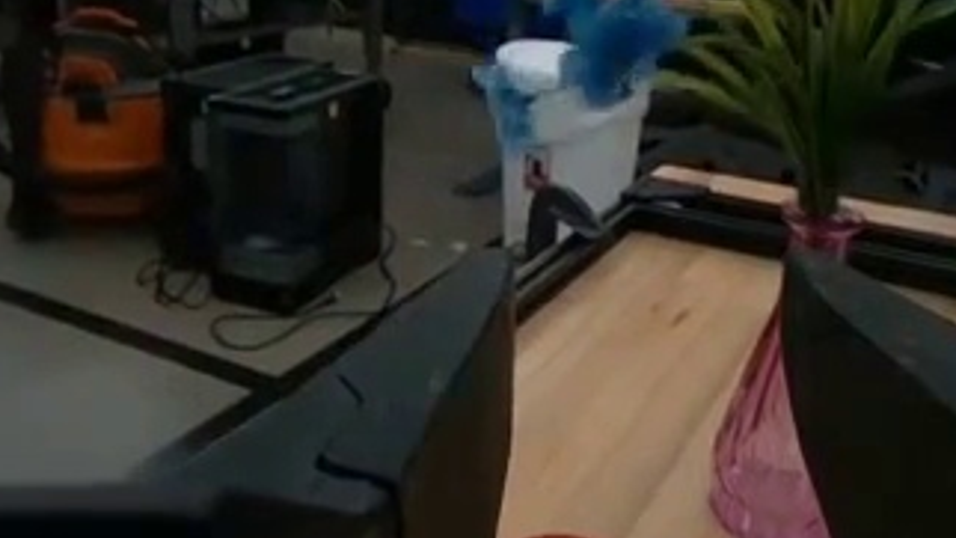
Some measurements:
Lining up the fingers on the pink vase seen at column 767, row 515 means moving them 6.9 centimeters right and 22.6 centimeters down.
To be level with the pink vase seen at column 767, row 515, the gripper must still advance 22.0 centimeters.
